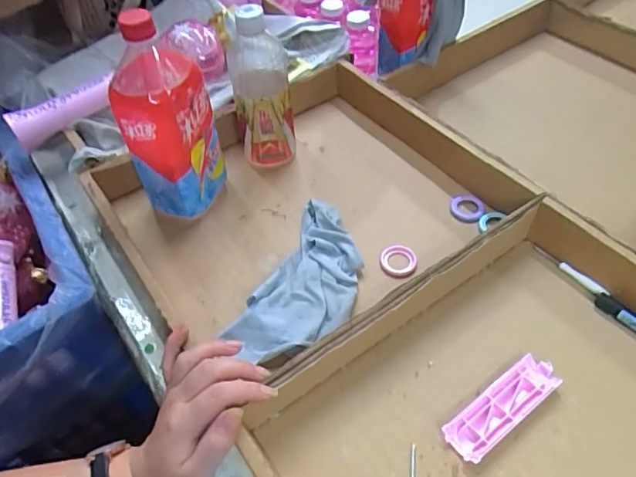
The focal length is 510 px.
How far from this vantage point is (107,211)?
536mm

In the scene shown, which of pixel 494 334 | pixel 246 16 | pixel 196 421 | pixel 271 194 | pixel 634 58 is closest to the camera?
pixel 196 421

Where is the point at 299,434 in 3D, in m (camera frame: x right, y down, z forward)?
(-0.015, 0.163, 0.423)

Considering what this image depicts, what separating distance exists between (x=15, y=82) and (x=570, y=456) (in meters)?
0.761

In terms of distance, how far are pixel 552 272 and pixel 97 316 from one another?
1.543ft

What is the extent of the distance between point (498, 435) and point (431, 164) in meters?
0.325

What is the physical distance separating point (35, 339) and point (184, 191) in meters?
0.205

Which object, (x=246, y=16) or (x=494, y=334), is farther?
(x=246, y=16)

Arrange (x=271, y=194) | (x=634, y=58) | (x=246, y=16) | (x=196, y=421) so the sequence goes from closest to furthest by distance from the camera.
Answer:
1. (x=196, y=421)
2. (x=246, y=16)
3. (x=271, y=194)
4. (x=634, y=58)

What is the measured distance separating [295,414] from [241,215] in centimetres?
24.4

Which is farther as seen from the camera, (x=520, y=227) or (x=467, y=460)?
(x=520, y=227)

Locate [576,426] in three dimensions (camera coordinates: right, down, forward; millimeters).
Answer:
(211, 154, 416)

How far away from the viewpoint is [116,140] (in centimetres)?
62.8

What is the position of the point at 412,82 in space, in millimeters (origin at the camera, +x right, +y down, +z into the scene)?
(131, -216, 707)

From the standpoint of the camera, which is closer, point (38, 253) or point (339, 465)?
point (339, 465)

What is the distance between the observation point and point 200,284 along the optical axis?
522 mm

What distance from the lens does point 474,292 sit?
0.511 m

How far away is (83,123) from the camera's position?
2.035 feet

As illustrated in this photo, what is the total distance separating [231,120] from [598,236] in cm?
43.7

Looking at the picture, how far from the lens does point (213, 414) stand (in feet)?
1.225

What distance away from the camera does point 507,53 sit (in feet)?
2.481

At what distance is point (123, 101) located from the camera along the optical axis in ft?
1.577

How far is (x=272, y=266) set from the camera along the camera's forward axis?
541 millimetres
